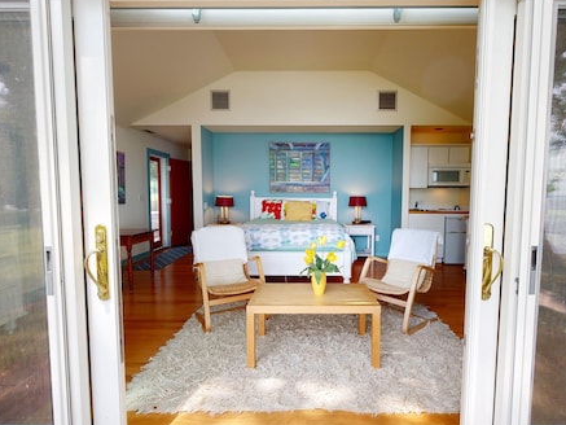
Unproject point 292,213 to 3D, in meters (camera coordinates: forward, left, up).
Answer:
(5.94, -0.20, -0.01)

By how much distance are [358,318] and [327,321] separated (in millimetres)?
303

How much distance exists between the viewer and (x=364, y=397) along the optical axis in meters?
1.93

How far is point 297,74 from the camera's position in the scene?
5.31 metres

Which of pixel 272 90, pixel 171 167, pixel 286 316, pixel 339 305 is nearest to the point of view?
pixel 339 305

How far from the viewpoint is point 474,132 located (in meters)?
1.32

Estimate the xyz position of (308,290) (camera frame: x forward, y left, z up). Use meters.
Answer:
(2.64, -0.23, -0.66)

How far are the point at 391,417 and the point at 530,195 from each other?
4.66 feet

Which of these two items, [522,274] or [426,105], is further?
[426,105]

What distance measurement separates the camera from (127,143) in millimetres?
5646

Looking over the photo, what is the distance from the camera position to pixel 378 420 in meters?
1.75

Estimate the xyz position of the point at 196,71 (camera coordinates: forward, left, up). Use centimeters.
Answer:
(487, 126, 209)

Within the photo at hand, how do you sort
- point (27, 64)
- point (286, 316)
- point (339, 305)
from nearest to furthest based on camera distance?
1. point (27, 64)
2. point (339, 305)
3. point (286, 316)

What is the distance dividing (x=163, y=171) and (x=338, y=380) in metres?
6.10

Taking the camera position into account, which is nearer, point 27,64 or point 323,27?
point 27,64

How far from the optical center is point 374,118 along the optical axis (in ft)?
17.3

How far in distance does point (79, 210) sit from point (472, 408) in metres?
1.90

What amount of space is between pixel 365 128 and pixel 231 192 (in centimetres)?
284

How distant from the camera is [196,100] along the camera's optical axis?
18.0 ft

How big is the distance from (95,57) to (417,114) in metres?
4.96

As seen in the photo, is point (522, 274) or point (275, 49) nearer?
point (522, 274)

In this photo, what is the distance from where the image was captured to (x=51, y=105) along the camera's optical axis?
1295 millimetres

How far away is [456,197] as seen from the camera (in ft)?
19.1
